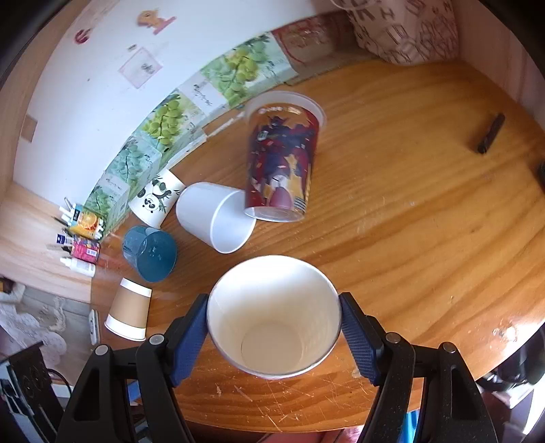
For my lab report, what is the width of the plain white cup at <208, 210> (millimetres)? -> 59 mm
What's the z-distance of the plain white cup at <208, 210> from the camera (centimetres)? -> 18.9 cm
